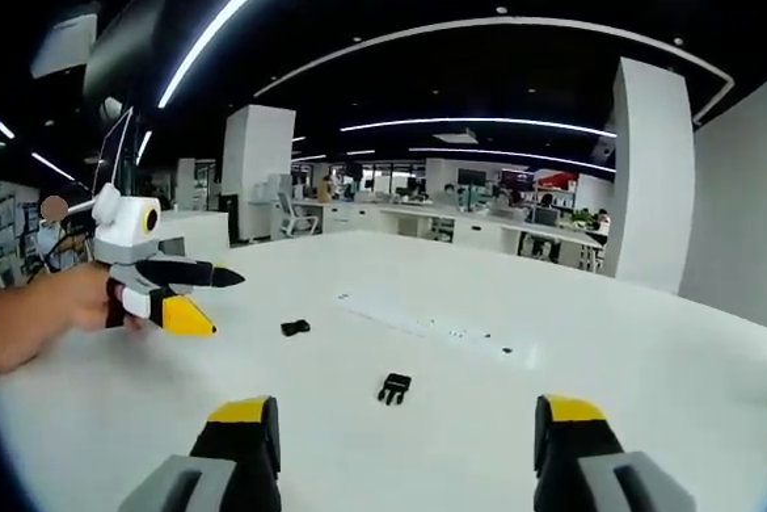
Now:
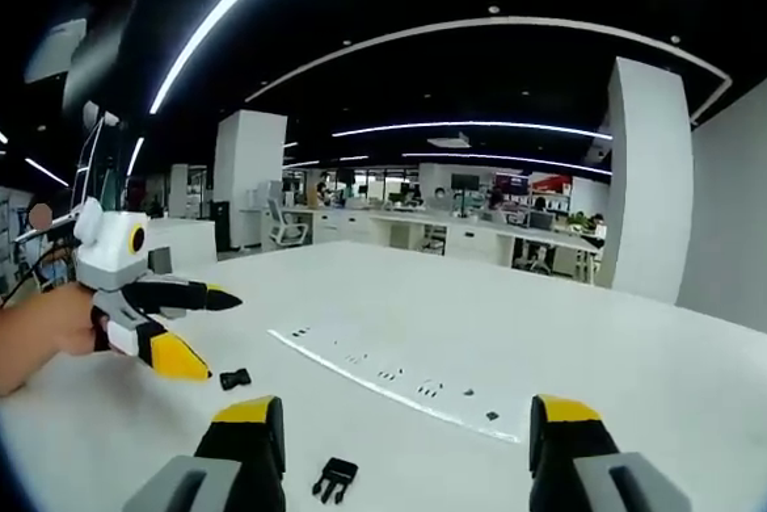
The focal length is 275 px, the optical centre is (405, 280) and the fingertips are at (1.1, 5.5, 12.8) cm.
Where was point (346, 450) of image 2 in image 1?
[398, 370]
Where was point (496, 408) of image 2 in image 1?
[509, 346]
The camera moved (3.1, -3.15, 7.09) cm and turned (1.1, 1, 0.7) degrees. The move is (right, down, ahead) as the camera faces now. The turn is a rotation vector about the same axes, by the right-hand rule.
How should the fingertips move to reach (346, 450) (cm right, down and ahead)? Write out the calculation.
In image 1: (398, 370)
Lens distortion: too large to triangulate
Depth by eye ~ 15.6 cm
Right of the camera ~ -3.9 cm
Down from the camera ~ 11.4 cm
Offset = (right, down, depth) - fingertips = (-3.9, 11.4, 15.6) - (1.1, 5.5, 12.8) = (-5.0, 5.9, 2.8) cm
Would the fingertips close on that exact spot? no
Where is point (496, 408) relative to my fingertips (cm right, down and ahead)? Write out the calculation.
In image 1: (509, 346)
Lens distortion: too large to triangulate
Depth by eye ~ 20.3 cm
Right of the camera ~ 7.6 cm
Down from the camera ~ 10.7 cm
Offset = (right, down, depth) - fingertips = (7.6, 10.7, 20.3) - (1.1, 5.5, 12.8) = (6.5, 5.2, 7.5) cm
Would the fingertips close on that exact spot? no
